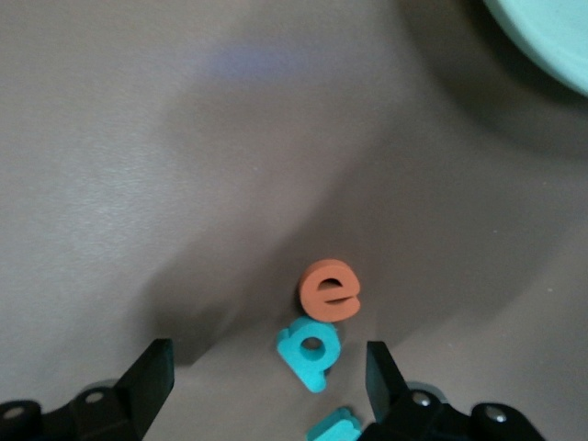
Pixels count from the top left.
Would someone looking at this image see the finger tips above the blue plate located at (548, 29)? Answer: no
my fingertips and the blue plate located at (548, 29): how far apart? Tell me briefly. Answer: roughly 17.0 centimetres
